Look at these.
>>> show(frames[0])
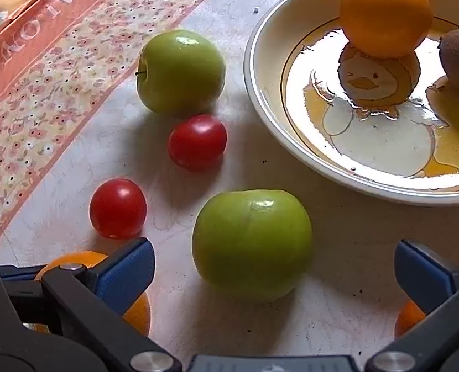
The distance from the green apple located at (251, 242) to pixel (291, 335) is 5.3 centimeters.
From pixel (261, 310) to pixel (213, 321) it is 2.4 centimeters.
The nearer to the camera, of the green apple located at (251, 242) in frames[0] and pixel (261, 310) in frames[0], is the green apple located at (251, 242) in frames[0].
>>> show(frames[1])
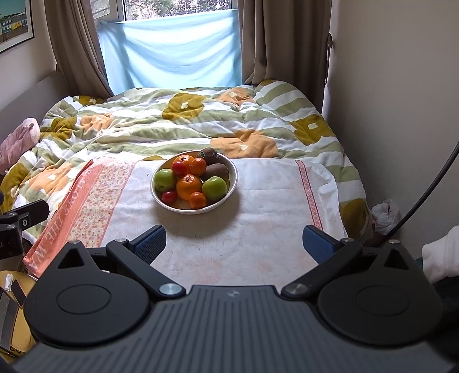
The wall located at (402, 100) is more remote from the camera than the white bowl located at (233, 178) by 14.2 centimeters.
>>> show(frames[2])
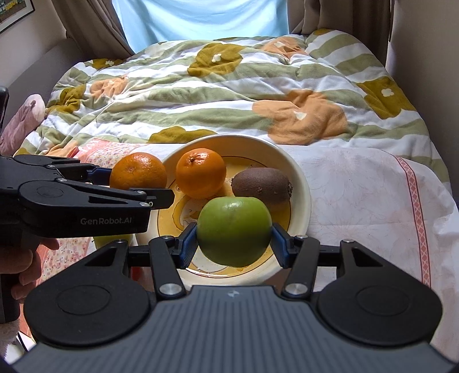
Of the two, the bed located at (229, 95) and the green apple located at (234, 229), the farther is the bed.
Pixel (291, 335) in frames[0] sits 18.0 centimeters from the camera.
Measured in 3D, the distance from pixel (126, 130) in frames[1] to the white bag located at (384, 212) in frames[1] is 127.5 centimeters.
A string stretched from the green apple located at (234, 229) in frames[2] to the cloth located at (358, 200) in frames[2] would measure 19.6 centimeters.
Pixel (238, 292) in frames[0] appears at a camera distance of 17.1 centimeters.
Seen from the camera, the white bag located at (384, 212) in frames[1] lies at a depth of 71.5 centimeters.
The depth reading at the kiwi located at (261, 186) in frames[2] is 21.8 centimeters.
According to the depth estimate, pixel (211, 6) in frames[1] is 118.6 centimeters from the camera.
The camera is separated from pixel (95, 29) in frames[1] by 108.9 centimeters.
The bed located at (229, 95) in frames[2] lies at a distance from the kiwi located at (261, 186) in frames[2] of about 55.1 centimeters.
